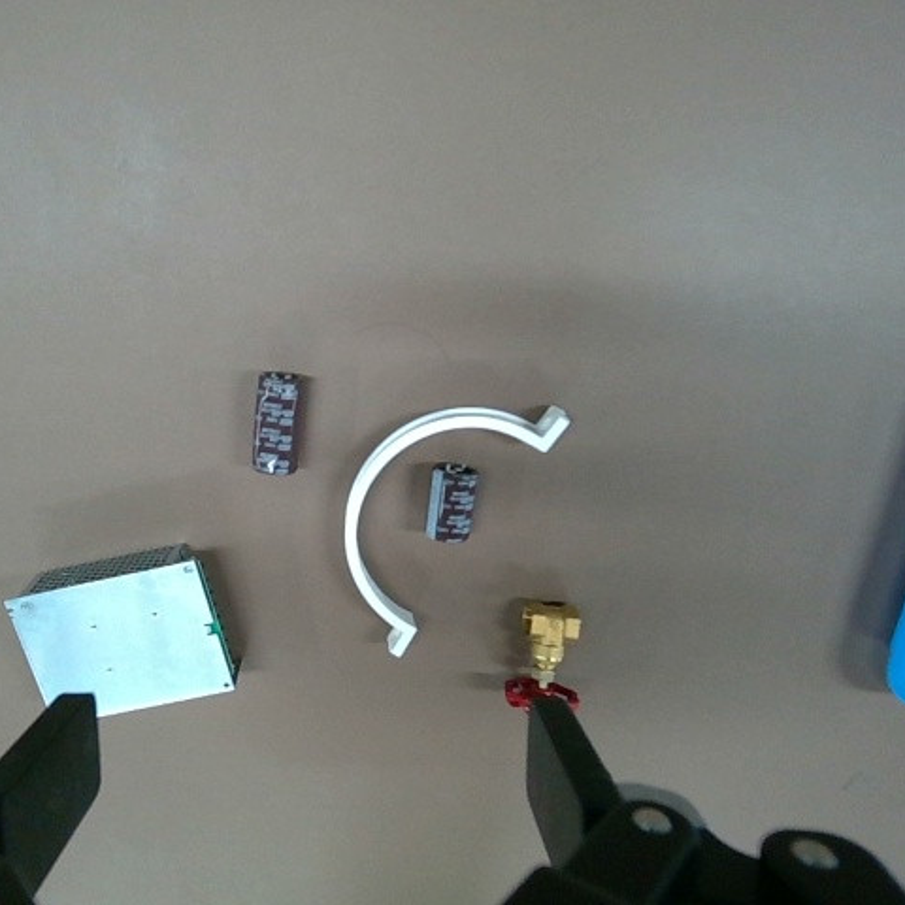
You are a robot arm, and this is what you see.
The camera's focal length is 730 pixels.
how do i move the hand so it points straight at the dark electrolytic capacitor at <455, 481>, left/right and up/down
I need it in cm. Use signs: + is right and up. [7, 2]
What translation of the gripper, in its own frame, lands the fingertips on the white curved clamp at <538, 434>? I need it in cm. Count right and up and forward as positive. [12, 5, 30]
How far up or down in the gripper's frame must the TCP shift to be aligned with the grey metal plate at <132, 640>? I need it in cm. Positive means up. -8
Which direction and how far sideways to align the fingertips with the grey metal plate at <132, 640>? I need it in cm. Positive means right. -14
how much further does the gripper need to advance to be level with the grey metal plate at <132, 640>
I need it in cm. 31
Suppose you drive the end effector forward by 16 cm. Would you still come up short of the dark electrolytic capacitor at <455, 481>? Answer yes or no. yes
